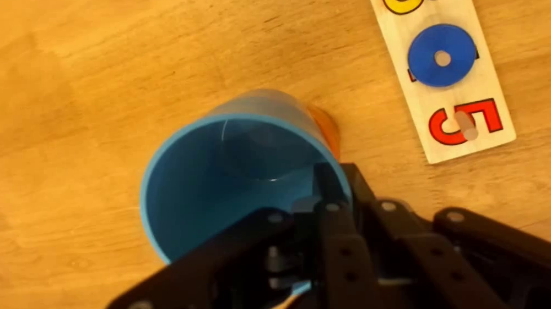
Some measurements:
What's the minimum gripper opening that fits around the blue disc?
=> 38 mm
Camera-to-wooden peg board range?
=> 254 mm
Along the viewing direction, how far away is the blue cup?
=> 232 mm
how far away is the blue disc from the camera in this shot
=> 243 mm
